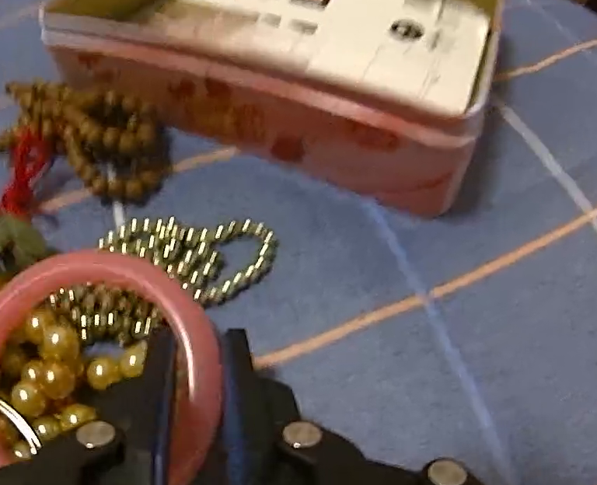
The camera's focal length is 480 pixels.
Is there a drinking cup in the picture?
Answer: No, there isn't.
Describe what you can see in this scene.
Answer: A black gripper is reaching in from the bottom around a pink ring that looks like a bangle. Nearby are strings of brown, shiny metallic and golden beads, with a bit of red tassel on the left. Behind them is an open pinkish-red tin box with something white and printed in it, all on a blue cloth with orange and pale lines.
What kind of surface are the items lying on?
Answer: A blue cloth with orange and pale lines.
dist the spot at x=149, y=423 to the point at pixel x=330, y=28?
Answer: Roughly 22.9 cm in a straight line.
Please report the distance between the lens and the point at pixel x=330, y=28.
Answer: Maybe 24.5 cm.
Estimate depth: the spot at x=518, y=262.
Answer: 16.8 cm, roughly.
